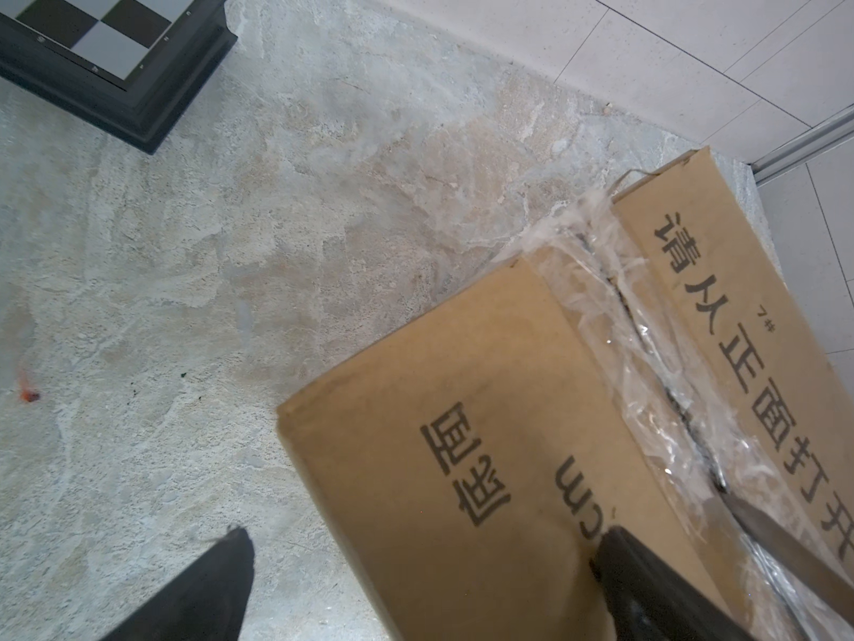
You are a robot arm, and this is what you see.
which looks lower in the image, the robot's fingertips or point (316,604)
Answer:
point (316,604)
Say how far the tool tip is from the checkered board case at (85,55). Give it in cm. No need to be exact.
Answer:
31 cm
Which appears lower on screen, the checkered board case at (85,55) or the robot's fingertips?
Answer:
the robot's fingertips
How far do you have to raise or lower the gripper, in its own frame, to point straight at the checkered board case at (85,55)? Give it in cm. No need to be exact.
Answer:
up 13 cm
